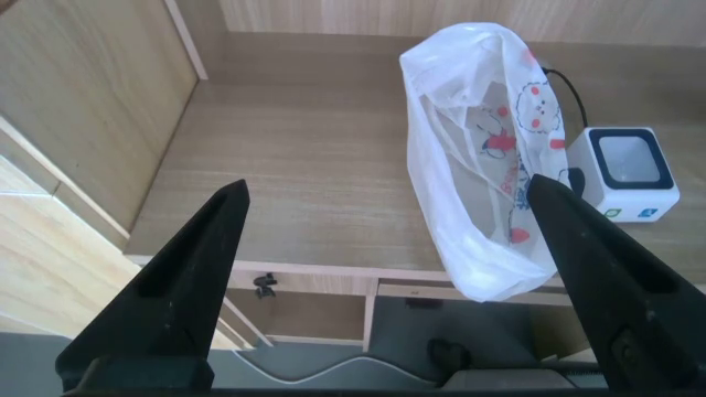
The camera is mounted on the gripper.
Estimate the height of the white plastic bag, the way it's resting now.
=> 0.12 m
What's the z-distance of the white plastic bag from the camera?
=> 0.56 m
